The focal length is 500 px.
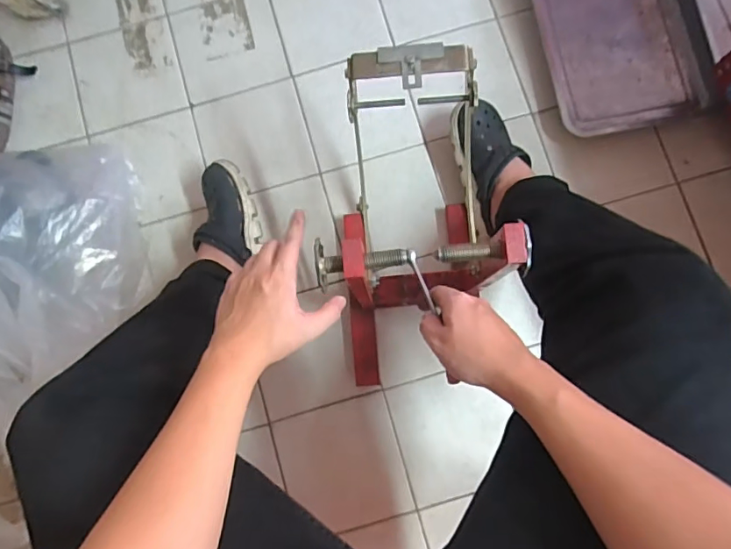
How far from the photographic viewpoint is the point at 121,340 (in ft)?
1.783

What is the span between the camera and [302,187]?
89.8 centimetres

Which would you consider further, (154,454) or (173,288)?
(173,288)

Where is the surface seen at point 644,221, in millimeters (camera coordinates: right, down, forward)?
(479, -91, 859)

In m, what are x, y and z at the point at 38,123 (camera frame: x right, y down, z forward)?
(-0.587, -0.271, 0.905)

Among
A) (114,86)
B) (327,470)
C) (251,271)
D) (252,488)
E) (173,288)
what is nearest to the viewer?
(252,488)

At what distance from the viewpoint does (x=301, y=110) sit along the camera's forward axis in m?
0.905

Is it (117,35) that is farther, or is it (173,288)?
(117,35)

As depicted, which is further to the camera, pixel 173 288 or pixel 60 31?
pixel 60 31

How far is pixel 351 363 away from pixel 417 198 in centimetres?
30.8

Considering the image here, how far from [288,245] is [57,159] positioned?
0.603m

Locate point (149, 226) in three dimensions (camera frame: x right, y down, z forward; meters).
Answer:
(-0.382, -0.084, 0.891)

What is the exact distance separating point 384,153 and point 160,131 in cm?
40.2

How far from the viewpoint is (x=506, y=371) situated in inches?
15.16

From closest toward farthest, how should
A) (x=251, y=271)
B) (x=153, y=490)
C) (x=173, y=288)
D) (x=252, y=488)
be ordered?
(x=153, y=490), (x=252, y=488), (x=251, y=271), (x=173, y=288)

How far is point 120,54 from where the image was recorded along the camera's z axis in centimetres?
92.0

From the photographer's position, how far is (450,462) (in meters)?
0.812

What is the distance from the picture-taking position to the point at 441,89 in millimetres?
888

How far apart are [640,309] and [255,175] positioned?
0.675 meters

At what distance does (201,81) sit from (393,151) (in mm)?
376

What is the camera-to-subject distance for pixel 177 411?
0.387 metres

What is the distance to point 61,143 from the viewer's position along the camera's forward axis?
2.966ft

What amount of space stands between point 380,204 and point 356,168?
0.078 metres
